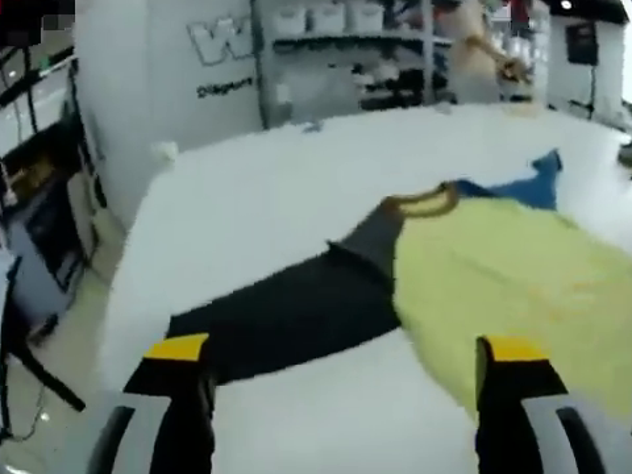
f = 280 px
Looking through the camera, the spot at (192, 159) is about 0.815 metres away.
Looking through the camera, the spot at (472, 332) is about 0.221 metres away.
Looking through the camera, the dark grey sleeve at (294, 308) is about 0.287 metres away.
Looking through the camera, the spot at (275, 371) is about 0.228 metres away.
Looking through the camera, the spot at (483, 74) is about 1.261 metres away.
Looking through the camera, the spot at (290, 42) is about 2.093 metres away.
